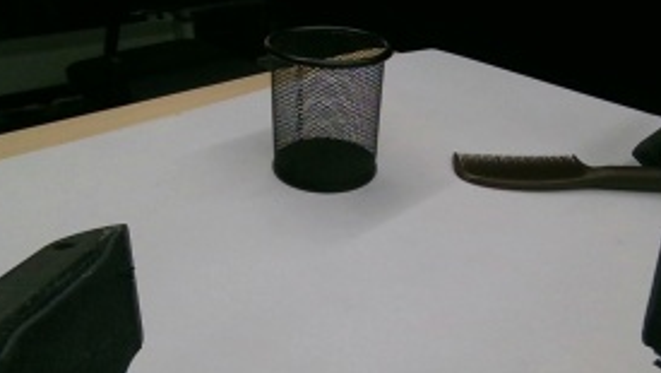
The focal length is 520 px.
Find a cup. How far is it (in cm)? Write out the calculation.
Pixel: (337, 123)
Edges: (328, 27), (328, 191)
Apparent size = 191 - 27 = 164 px
Real size ≈ 12.5 cm
Depth = focal length × real size / apparent size = 520 × 12.5 / 164 = 39.6 cm
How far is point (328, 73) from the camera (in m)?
0.34
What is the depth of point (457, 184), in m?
0.42
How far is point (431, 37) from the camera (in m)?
1.53
